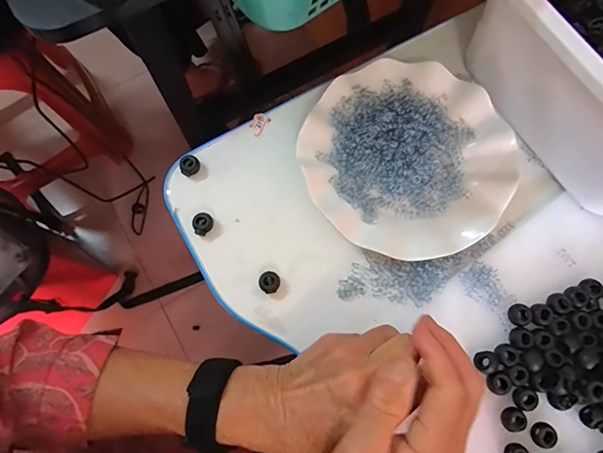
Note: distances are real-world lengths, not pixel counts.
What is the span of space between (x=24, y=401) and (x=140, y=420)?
7.5 cm

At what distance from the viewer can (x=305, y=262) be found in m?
0.36

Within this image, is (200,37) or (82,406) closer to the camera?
(82,406)

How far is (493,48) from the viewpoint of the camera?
14.44 inches

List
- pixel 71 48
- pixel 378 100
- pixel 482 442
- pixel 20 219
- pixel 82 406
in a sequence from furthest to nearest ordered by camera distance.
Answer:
1. pixel 71 48
2. pixel 20 219
3. pixel 378 100
4. pixel 482 442
5. pixel 82 406

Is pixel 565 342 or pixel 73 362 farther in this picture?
pixel 565 342

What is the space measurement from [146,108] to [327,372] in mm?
1105

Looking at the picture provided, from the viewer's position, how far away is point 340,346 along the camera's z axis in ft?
0.93

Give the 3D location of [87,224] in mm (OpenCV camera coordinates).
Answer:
(-549, -5, 1055)

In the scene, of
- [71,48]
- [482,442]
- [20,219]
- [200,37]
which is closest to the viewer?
[482,442]

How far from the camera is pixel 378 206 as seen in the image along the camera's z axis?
36.5 cm

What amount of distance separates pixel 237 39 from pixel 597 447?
0.53 metres

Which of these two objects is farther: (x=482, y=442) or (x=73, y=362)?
(x=482, y=442)

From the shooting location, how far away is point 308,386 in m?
0.27

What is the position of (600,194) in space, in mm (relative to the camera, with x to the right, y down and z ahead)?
(247, -27, 340)

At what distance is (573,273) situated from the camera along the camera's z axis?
347 millimetres

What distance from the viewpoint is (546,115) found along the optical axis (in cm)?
34.9

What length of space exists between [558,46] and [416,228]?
0.543 ft

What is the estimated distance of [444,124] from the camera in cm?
37.8

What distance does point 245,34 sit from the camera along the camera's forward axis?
500 millimetres

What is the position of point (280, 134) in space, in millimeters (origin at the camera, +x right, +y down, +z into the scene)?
(-20, -88, 392)

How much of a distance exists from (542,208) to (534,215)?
0.036 feet

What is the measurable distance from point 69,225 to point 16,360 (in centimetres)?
85.6
